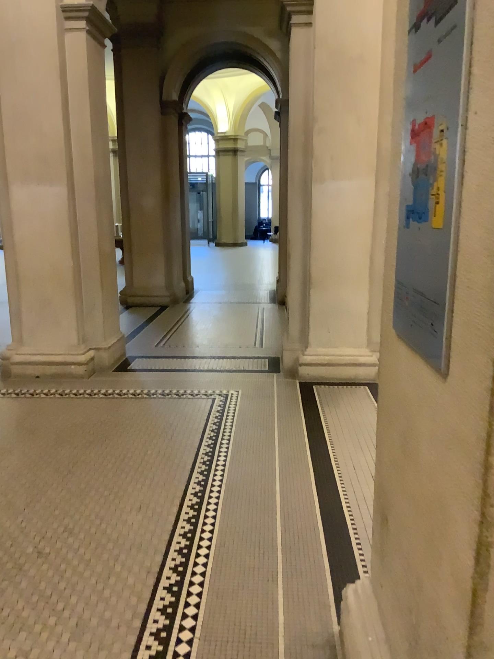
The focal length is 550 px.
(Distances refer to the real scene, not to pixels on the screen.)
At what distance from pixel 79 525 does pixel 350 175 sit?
347 cm

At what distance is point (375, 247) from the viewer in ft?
16.1

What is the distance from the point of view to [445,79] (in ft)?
3.45

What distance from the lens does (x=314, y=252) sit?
477 centimetres

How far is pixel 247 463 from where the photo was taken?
3291mm

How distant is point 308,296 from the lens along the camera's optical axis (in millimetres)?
4824

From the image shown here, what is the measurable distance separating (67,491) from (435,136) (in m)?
2.61

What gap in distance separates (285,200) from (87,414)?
2509 millimetres

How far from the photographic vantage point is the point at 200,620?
2033 mm

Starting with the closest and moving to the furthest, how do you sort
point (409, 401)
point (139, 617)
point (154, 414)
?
point (409, 401) < point (139, 617) < point (154, 414)

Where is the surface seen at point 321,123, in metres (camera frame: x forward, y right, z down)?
(4.57, 0.63, -1.66)

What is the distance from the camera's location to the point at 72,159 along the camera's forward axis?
15.8 feet

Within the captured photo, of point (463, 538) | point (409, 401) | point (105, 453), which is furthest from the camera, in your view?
point (105, 453)

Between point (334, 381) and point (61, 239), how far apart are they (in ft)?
8.95

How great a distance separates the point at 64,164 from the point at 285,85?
2033 millimetres

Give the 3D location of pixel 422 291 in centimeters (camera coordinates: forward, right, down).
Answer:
(120, 39, -7)

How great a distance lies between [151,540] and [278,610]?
0.70 meters

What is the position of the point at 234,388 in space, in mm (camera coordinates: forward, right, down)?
(4617, -100, 560)

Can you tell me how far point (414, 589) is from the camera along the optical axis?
1254 mm

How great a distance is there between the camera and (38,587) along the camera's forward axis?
2.20 metres

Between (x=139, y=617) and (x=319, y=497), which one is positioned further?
(x=319, y=497)

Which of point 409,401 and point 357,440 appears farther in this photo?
point 357,440

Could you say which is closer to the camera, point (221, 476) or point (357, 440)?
point (221, 476)
